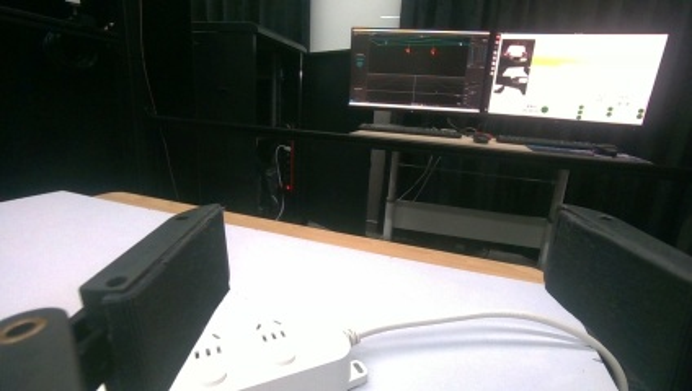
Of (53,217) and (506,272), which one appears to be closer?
(506,272)

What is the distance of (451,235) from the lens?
1876 millimetres

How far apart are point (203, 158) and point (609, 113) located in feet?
5.996

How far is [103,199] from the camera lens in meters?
0.615

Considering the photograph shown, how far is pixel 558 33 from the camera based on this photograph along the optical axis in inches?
58.12

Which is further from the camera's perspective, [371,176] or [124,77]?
[371,176]

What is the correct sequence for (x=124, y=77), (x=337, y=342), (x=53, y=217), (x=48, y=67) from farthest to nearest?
1. (x=124, y=77)
2. (x=48, y=67)
3. (x=53, y=217)
4. (x=337, y=342)

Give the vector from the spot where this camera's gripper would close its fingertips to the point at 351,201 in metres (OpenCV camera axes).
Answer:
(0.030, 0.031, 2.092)

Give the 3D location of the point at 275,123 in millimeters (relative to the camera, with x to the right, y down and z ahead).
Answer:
(-389, -399, 1959)

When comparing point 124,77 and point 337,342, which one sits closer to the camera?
point 337,342

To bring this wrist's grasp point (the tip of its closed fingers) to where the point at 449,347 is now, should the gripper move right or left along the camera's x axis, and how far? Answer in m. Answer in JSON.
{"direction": "right", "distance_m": 0.077}

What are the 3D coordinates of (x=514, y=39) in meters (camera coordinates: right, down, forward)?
(0.744, -0.683, 1.548)

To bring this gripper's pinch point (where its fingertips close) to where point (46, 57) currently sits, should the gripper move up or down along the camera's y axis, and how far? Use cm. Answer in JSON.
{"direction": "up", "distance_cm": 48.9}

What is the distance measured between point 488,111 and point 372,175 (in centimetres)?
71.6

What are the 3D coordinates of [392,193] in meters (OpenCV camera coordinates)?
(0.244, -0.011, 1.844)

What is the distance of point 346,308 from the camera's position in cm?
34.0

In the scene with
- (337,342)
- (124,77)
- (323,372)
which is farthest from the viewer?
(124,77)

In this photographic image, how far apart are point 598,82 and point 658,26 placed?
695 millimetres

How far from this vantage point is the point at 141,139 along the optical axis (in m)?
1.512

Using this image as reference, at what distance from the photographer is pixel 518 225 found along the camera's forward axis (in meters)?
1.754

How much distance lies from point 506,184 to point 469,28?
932 millimetres

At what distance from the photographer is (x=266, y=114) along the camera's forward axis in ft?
6.039

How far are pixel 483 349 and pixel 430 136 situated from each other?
1368 mm

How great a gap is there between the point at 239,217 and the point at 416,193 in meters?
1.746

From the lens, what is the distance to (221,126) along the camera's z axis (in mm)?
1348

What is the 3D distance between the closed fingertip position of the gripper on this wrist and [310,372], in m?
0.150

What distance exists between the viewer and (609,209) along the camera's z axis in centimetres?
200.8
